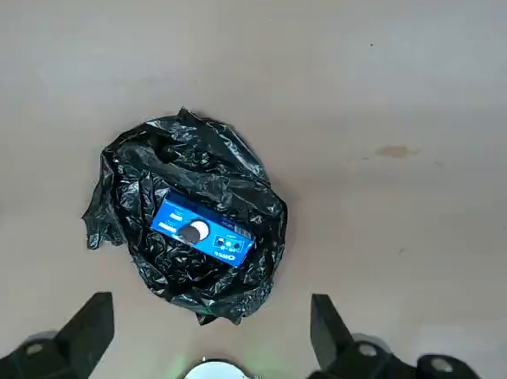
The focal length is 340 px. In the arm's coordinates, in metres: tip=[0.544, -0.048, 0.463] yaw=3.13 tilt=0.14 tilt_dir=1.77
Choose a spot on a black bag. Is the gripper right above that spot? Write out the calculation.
Black bag: at (190, 164)
Going straight down, the gripper lands at: (223, 160)
Error right in the picture ≈ -0.050 m
Error up in the picture ≈ -0.006 m
Picture right, in the arm's axes = (cos(yaw), sin(yaw)) = (cos(3.13), sin(3.13)) = (-1.000, 0.012)
Picture up, in the arm's axes = (-sin(yaw), cos(yaw)) = (-0.012, -1.000)
Move = error right × picture right + error up × picture up = -0.050 × (-1.000, 0.012) + (-0.006) × (-0.012, -1.000) = (0.050, 0.005) m
Goal = tip + move = (0.544, -0.048) + (0.050, 0.005) = (0.594, -0.043) m
Length of the move = √(0.050² + 0.005²) = 0.050 m
Lined up (within 0.02 m)? 0.050 ≥ 0.02, so no
